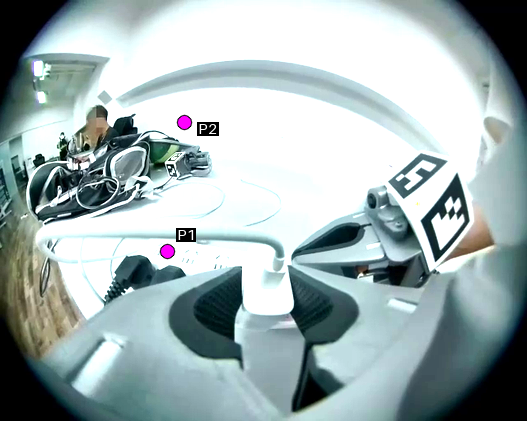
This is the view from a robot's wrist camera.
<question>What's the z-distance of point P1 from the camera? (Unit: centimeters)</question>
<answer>13.6</answer>
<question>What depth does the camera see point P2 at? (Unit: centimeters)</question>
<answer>93.7</answer>
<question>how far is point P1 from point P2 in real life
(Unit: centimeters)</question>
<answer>135.7</answer>
